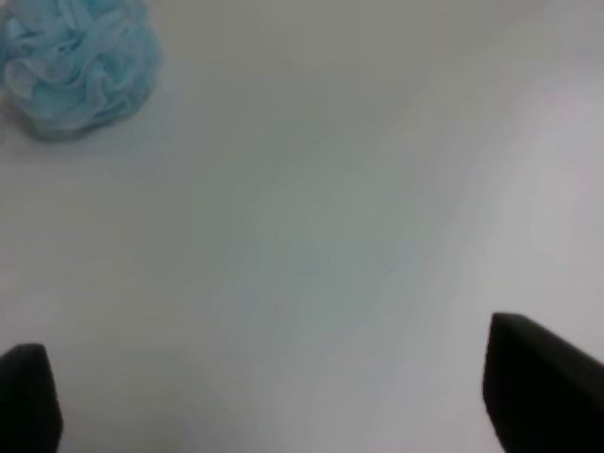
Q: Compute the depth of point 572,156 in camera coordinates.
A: 0.480m.
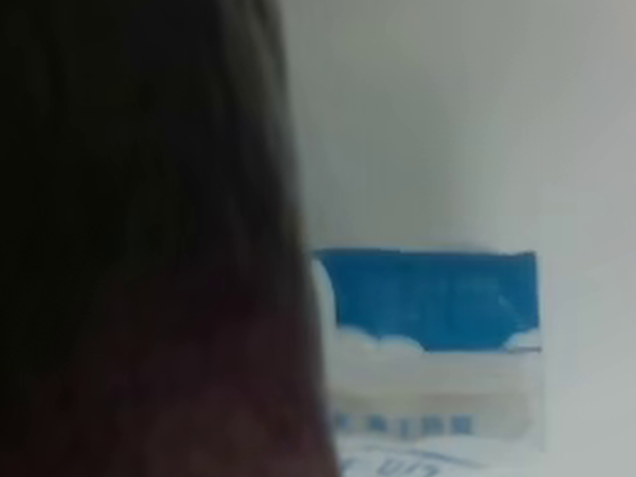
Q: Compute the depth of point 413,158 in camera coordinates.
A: 0.403m.
